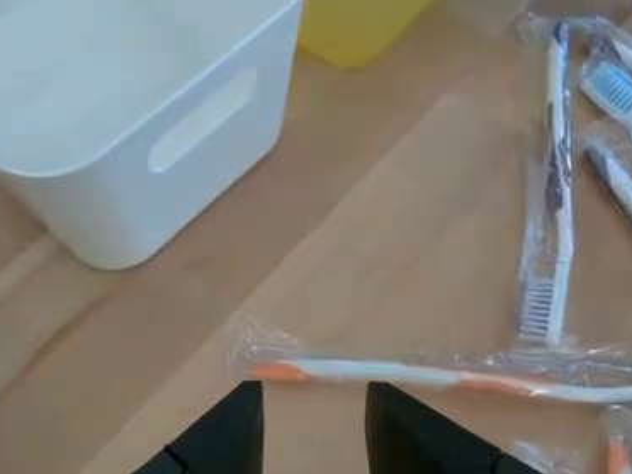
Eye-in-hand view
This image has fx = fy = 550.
Determine if the end effector, advanced 10 in along its pointing direction, would still be short of the toothbrush at (x=617, y=92). True or false?

False.

How big a vertical shift, in the tool frame, aims the gripper at the toothbrush at (x=617, y=92), in inches?

2.5 in up.

I need to center on the toothbrush at (x=617, y=92). Shift left or right?

Right.

